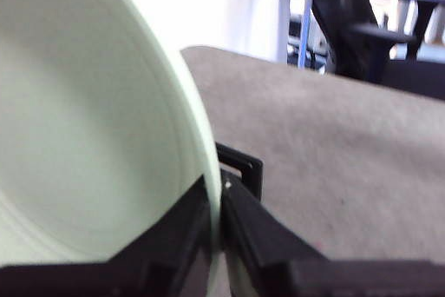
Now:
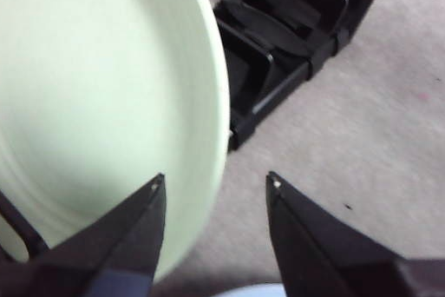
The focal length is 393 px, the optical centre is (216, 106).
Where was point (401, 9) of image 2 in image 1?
[302, 169]
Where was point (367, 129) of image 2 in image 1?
hidden
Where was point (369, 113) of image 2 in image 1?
hidden
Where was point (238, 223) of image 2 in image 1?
out of view
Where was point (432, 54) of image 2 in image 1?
[325, 203]
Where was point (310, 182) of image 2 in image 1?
out of view
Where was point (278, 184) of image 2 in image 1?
on the gripper
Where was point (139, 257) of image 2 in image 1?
on the gripper
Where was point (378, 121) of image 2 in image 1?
hidden
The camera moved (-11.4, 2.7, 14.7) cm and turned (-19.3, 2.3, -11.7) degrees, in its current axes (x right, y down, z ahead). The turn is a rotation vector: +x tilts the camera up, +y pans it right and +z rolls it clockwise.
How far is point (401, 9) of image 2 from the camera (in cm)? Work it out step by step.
Match in image 1: (302, 169)
Lens distortion: small
Corrected for the turn = (302, 169) rotated by (19.3, -2.3, 11.7) degrees = (284, 51)
Shift in x = 284 - 401 = -117 px
Pixels from centre = 284 - 216 = 68 px
Depth = (focal length × move right - pixels from centre × move ahead) / shift = (393 × (-11.4) - 68 × 14.7) / (-117) = (-4480.2 - 999.6) / (-117) = -5479.8 / (-117) = 46.8 cm
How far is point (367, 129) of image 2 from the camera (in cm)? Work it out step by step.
Match in image 1: hidden, so can't triangulate
Estimated depth ≈ 33.9 cm
